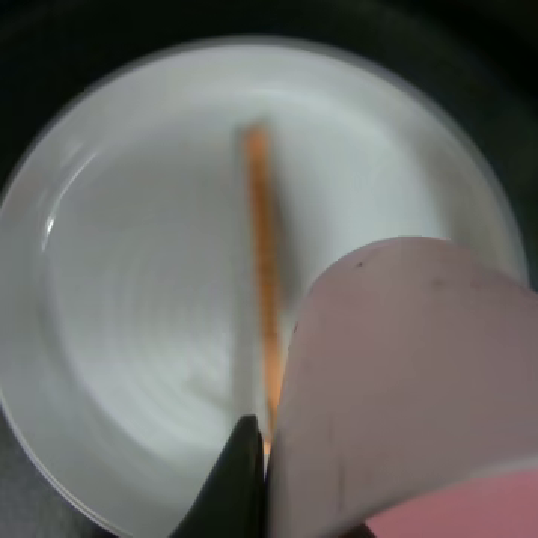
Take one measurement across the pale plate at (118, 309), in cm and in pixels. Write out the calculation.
Actual span: about 18.1 cm
Opposite edges: (1, 404), (425, 100)
Span in the image = sqrt((425 - 1)^2 + (404 - 100)^2) = 522 px
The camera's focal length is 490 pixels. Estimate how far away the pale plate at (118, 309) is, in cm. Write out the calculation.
Depth = focal length * actual span / span in the image = 490 * 18.1 / 522 = 17.0 cm
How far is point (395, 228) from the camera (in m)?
0.180
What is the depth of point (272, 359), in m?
0.190
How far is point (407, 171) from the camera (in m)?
0.176
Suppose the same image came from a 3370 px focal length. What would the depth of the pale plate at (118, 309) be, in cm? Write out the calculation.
Depth = focal length * actual span / span in the image = 3370 * 18.1 / 522 = 116.9 cm
